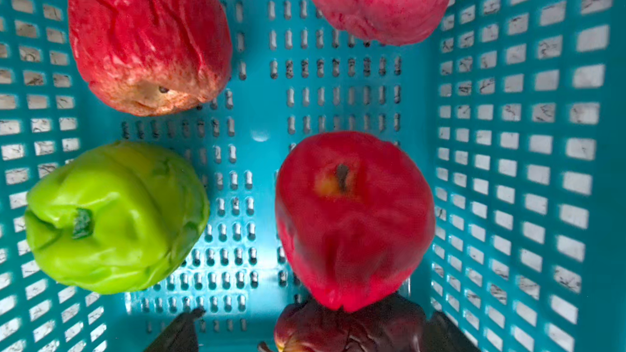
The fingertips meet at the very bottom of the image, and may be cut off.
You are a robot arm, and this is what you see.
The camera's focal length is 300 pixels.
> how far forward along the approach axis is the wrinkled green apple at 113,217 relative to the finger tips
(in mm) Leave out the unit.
43
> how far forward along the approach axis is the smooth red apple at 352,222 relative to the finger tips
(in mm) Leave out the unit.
32
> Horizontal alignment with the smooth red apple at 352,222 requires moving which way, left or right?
right
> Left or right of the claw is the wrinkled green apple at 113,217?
left
